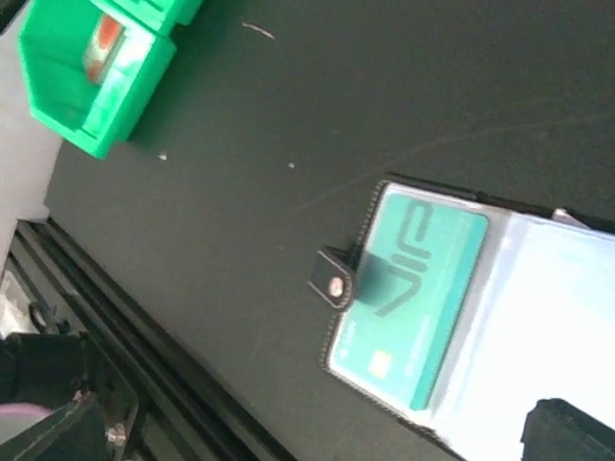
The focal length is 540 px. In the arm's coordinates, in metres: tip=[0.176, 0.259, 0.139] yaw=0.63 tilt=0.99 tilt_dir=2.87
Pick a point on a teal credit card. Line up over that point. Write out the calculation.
Teal credit card: at (422, 246)
Spot straight below the gripper: (567, 408)
Gap right in the picture ~ -0.053 m
Gap up in the picture ~ 0.067 m
Picture right, in the arm's axes = (cos(yaw), sin(yaw)) = (cos(0.63), sin(0.63)) = (0.808, 0.589)
Picture up, in the arm's axes = (-sin(yaw), cos(yaw)) = (-0.589, 0.808)
Move = gap right * picture right + gap up * picture up = -0.053 * (0.808, 0.589) + 0.067 * (-0.589, 0.808) = (-0.082, 0.023) m
Goal = tip + move = (0.176, 0.259) + (-0.082, 0.023) = (0.094, 0.282) m
Length of the move = sqrt((-0.082)**2 + 0.023**2) = 0.085 m
Lined up already (within 0.02 m)? 0.085 >= 0.02, so no
